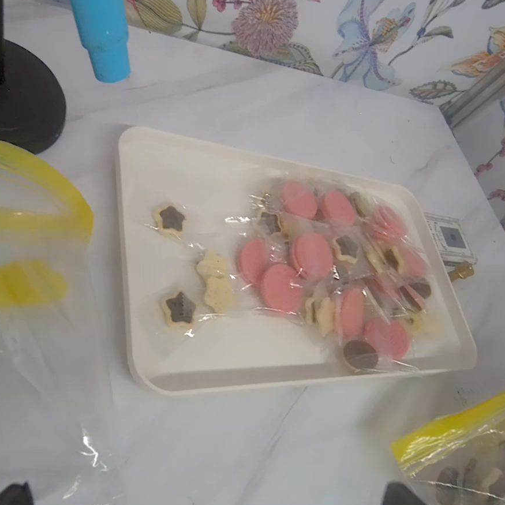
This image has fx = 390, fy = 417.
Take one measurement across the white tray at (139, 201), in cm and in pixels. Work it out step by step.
Real span ≈ 22.6 cm
Edges: (289, 161), (303, 383)
Span in pixels = √((303 - 289)² + (383 - 161)²) = 222 px
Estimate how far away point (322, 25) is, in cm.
52.9
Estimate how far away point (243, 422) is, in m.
0.304
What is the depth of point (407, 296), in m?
0.409
